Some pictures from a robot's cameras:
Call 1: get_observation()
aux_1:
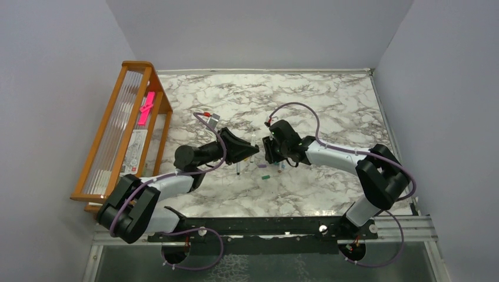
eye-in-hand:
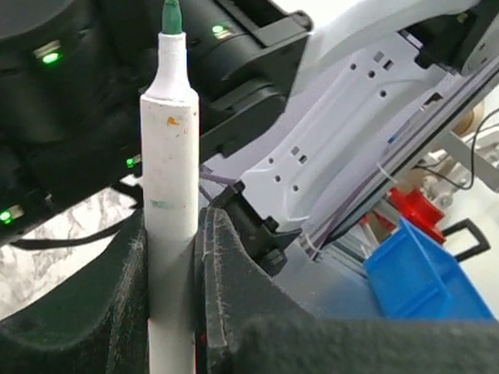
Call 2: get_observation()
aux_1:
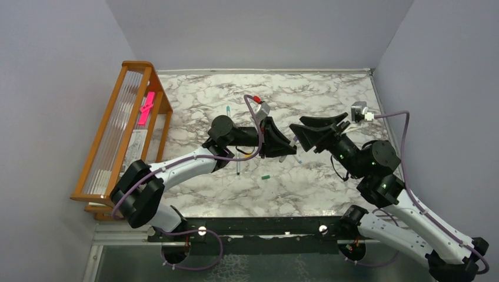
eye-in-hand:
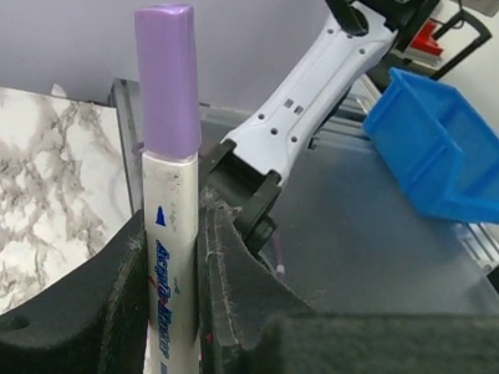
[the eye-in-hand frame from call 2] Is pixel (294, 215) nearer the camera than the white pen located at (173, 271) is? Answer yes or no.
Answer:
No
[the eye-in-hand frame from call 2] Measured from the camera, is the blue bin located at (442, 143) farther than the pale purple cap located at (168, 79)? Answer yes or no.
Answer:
Yes
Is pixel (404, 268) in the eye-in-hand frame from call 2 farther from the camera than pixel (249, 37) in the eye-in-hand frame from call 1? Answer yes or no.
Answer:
Yes
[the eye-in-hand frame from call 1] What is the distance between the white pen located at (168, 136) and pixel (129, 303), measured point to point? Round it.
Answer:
About 4 centimetres
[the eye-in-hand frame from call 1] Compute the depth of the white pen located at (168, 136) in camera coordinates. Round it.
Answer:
About 11 centimetres
